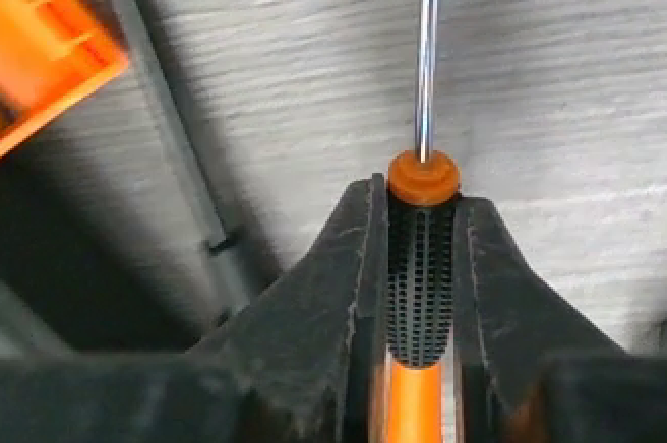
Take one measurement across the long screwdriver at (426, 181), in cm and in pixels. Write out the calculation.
Actual size ≈ 1.2 cm
Opposite edges: (387, 181), (458, 182)
Size in the image = √((458 - 387)² + (182 - 181)²) = 71 px
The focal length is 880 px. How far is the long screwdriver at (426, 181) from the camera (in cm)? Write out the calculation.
Depth = focal length · actual size / size in the image = 880 · 1.2 / 71 = 14.9 cm
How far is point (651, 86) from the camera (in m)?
0.160
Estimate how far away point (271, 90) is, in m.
0.170
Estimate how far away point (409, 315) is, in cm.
15.1
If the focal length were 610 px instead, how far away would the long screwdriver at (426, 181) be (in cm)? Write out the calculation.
Depth = focal length · actual size / size in the image = 610 · 1.2 / 71 = 10.3 cm
